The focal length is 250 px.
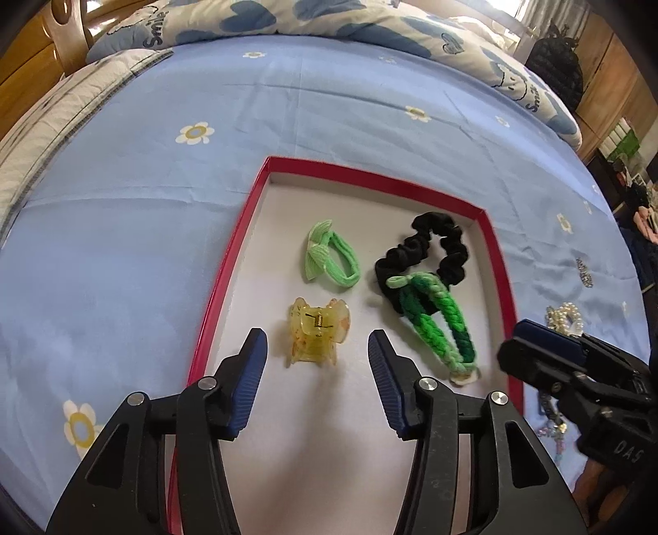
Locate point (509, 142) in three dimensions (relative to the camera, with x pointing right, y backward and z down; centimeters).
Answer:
(40.2, -36.6, -26.8)

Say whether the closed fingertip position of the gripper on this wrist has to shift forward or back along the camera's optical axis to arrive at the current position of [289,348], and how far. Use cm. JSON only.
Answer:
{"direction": "forward", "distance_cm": 2.0}

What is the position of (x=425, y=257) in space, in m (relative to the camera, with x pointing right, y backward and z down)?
(0.083, -0.183, -0.010)

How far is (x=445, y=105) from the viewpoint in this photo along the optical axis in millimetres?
368

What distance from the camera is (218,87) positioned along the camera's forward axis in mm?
293

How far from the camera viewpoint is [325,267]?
6.58 inches

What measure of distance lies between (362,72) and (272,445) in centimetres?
56.0

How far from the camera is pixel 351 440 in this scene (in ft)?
0.41

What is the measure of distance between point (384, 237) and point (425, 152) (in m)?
0.16

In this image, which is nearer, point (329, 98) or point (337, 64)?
point (329, 98)

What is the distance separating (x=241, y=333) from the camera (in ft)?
0.49

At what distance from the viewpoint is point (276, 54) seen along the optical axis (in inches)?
14.98

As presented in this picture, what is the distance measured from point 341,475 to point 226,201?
21.6 cm

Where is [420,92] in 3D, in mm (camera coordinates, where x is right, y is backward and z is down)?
(198, -372, -343)

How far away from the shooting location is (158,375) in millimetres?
127

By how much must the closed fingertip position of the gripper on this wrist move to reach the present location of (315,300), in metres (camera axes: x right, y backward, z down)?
(-0.001, -0.038, -0.015)

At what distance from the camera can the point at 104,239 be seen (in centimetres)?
16.3

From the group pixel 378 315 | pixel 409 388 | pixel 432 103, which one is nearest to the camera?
pixel 409 388

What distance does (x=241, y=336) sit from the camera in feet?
0.49

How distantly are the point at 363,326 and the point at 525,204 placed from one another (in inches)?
12.82

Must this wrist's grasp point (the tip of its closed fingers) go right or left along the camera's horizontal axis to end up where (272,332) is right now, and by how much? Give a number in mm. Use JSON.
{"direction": "left", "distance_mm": 28}

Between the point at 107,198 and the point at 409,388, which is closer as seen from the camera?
the point at 409,388

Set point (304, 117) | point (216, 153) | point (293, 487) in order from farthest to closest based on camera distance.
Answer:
point (304, 117), point (216, 153), point (293, 487)

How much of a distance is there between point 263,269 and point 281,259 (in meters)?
0.01

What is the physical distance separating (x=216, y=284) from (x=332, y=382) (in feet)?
0.29

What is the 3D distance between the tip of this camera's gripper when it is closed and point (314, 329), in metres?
0.005
